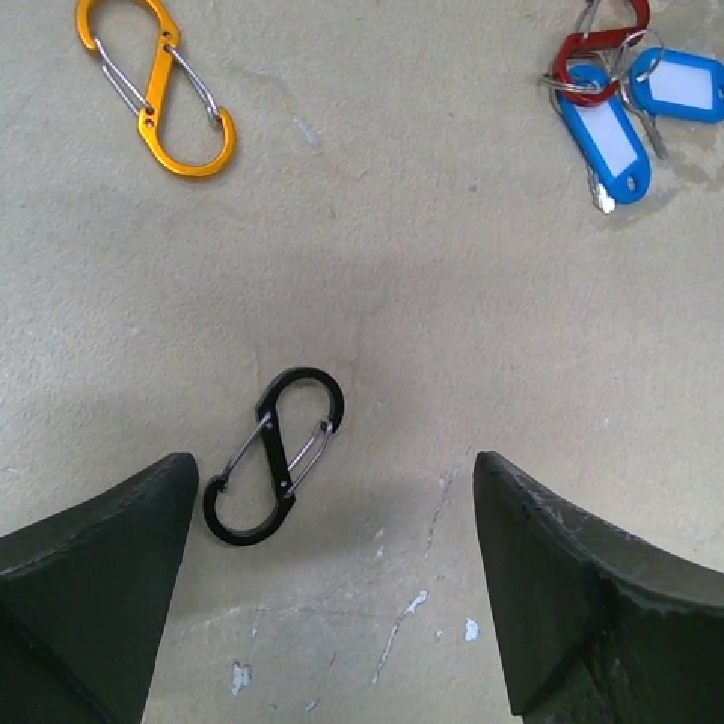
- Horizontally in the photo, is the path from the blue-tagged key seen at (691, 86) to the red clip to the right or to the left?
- left
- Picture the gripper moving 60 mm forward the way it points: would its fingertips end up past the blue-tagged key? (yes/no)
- no
